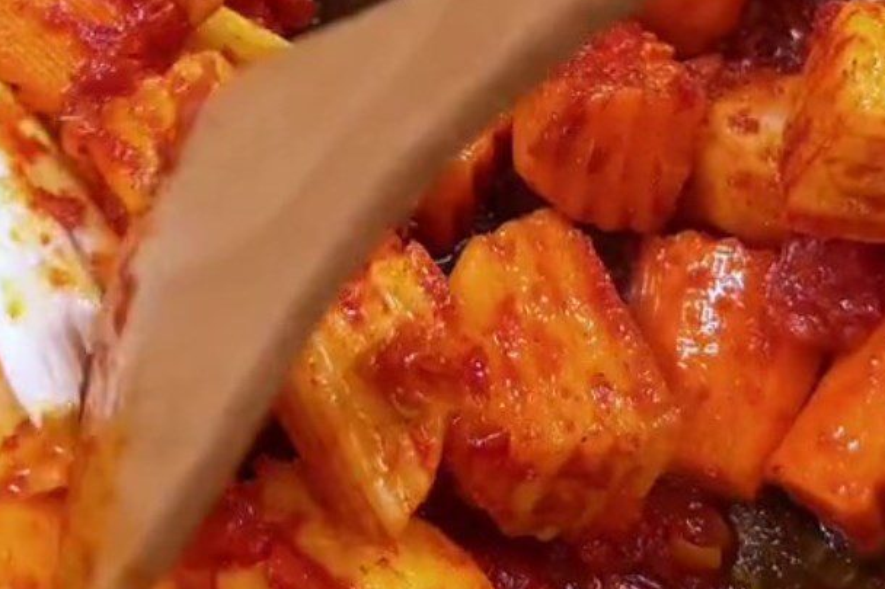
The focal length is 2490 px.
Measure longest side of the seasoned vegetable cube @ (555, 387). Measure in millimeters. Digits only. 42
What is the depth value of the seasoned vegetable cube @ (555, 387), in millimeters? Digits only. 323
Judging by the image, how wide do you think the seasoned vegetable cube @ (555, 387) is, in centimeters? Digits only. 2.6
